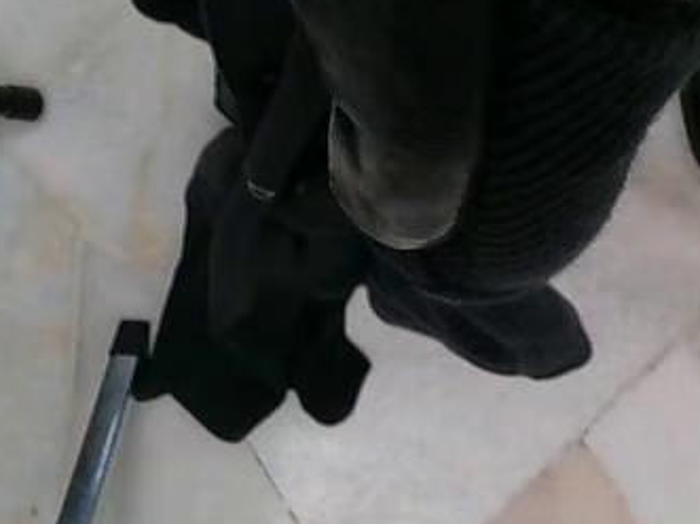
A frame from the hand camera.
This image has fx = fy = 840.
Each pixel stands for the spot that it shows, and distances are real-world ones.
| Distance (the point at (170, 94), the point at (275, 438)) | 255 mm. |
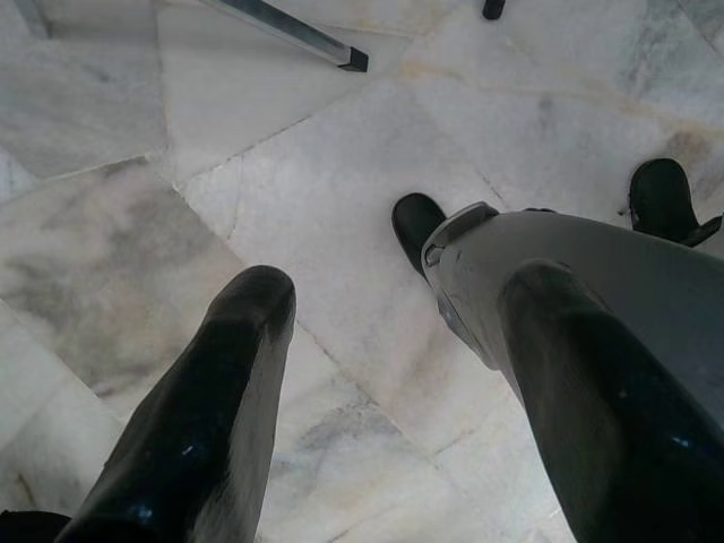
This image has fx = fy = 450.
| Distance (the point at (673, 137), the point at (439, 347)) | 405 mm. |
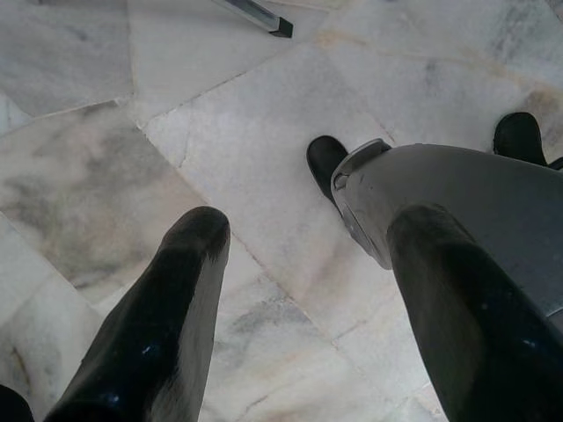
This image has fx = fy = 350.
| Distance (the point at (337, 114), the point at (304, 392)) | 512 mm. |
